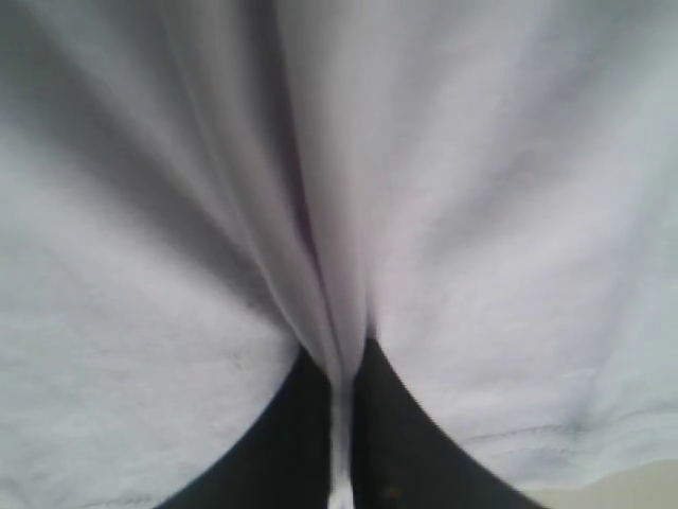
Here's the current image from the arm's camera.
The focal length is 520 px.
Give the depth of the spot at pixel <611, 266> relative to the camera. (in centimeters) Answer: Maybe 12.3 centimeters.
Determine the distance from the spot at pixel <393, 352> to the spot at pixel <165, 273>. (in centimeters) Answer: Estimated: 5.7 centimeters.
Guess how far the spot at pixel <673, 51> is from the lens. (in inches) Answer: 3.8 inches from the camera.
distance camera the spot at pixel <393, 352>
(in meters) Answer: I'd estimate 0.128 meters.
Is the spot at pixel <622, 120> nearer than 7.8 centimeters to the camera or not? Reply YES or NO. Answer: NO
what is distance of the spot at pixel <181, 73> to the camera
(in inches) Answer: 3.4 inches, roughly.
